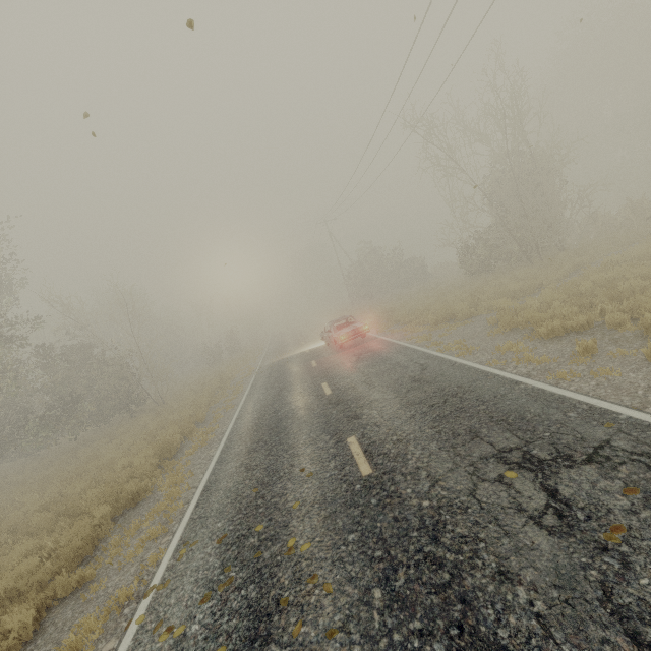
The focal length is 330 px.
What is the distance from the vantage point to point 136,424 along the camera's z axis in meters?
18.5

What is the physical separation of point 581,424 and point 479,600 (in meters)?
3.02

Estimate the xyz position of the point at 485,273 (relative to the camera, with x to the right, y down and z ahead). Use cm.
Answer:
(1105, -361, 2245)

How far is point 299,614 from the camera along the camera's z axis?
3379 millimetres

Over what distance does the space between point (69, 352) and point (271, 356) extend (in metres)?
13.5

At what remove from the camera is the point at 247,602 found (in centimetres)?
381

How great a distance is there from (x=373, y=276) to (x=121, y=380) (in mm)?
26840

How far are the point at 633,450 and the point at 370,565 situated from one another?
3.34 meters

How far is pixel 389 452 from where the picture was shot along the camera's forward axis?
18.6 ft

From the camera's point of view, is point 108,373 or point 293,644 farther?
point 108,373

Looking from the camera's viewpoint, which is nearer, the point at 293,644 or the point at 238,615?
the point at 293,644

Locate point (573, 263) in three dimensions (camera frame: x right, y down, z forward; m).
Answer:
(11.71, -2.91, 15.39)

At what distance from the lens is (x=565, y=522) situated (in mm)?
3230

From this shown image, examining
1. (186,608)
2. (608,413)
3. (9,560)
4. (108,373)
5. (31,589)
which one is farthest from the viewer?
(108,373)

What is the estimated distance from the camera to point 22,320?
15.7 m

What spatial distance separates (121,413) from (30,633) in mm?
20889

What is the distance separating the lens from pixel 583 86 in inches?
1344

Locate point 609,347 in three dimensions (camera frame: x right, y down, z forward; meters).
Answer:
(5.92, 0.46, 6.78)

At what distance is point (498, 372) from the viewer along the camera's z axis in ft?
23.9

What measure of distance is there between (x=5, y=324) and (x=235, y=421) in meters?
11.7

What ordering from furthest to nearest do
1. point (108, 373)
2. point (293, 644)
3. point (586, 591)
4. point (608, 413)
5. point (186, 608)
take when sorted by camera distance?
point (108, 373), point (608, 413), point (186, 608), point (293, 644), point (586, 591)

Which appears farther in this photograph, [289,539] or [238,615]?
[289,539]
